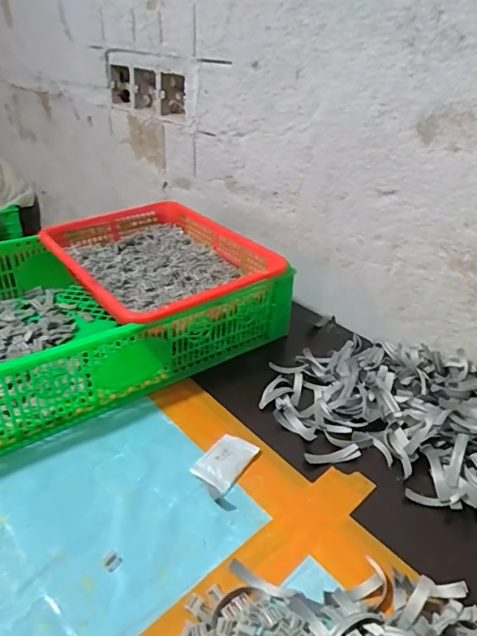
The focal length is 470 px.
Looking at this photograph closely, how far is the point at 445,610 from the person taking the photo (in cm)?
33.8

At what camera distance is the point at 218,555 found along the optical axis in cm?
37.1

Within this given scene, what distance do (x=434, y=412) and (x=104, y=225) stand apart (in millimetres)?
522

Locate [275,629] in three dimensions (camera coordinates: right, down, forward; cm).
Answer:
(2.5, 21.5, 32.2)

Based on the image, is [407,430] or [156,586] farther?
[407,430]

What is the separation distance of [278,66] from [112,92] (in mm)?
458

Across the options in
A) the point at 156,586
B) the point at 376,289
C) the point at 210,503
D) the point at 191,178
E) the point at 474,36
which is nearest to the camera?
the point at 156,586

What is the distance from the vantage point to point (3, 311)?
0.62 m

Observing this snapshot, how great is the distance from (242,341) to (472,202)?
31.1 centimetres

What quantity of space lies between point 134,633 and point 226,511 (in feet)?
0.38

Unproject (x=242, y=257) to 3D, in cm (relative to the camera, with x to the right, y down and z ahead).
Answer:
(0.5, -8.5, 66.0)

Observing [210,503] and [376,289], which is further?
[376,289]

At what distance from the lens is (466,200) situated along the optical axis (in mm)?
500

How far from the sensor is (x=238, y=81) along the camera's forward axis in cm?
68.9

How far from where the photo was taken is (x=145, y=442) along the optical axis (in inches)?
18.31

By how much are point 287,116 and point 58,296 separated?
41.0 centimetres

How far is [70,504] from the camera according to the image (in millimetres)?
402

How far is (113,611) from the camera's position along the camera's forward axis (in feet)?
1.09

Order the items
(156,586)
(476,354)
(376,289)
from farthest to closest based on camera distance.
(376,289) > (476,354) > (156,586)

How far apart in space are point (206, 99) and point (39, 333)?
459mm

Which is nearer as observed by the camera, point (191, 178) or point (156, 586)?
point (156, 586)

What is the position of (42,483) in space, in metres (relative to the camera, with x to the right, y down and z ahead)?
(-0.177, 0.150, 0.422)

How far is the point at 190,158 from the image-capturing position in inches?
33.25
